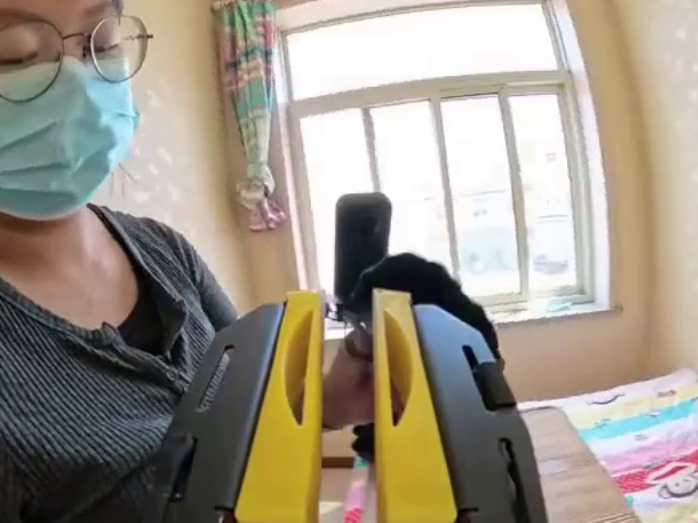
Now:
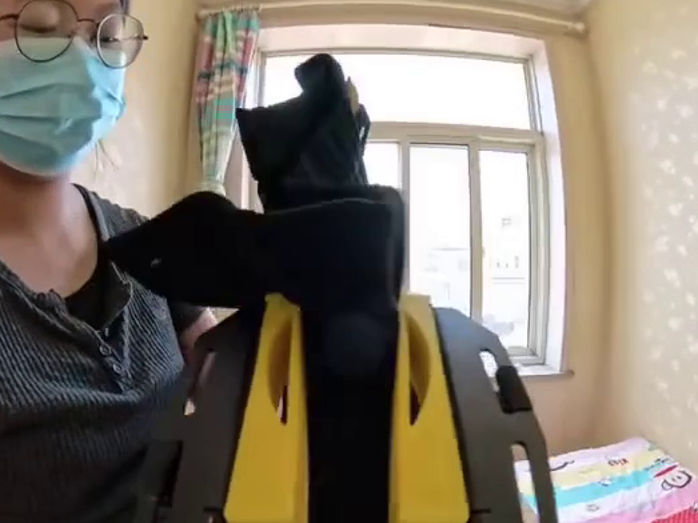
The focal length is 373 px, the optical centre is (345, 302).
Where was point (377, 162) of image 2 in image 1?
[410, 122]
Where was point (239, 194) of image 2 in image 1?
[284, 172]
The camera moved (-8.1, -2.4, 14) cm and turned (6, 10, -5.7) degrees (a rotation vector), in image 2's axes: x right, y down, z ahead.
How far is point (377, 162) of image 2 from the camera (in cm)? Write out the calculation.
In image 1: (410, 122)
Lens distortion: too large to triangulate
Depth by eye ≈ 212.0 cm
